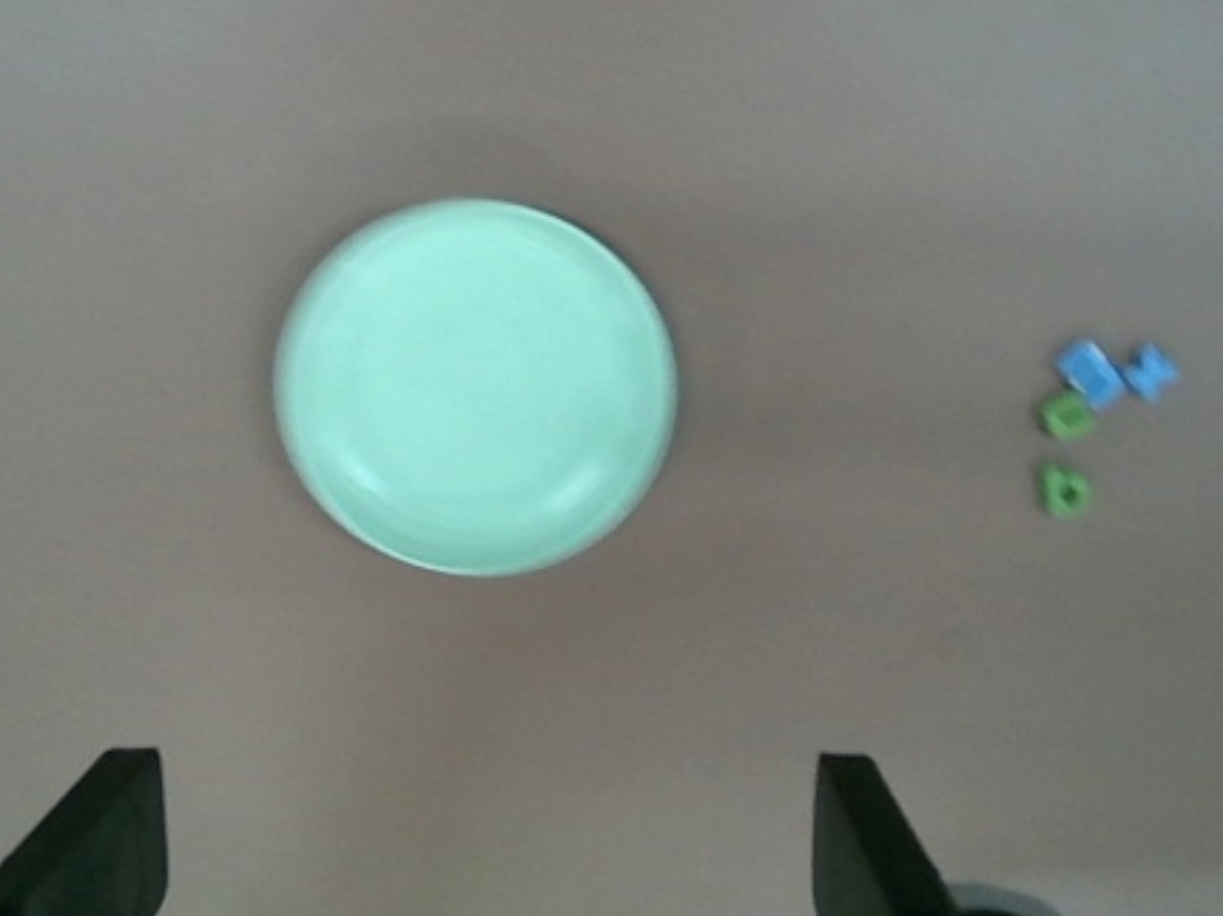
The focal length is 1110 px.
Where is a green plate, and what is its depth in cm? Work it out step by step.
Position in the image: (476, 359)
Edges: (277, 386), (675, 386)
Size in the image = 675 − 277 = 398 px
True size ≈ 20.5 cm
Depth = focal length × true size / size in the image = 1110 × 20.5 / 398 = 57.2 cm
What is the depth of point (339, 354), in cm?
57.7
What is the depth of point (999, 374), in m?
0.63
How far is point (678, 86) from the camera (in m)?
0.57
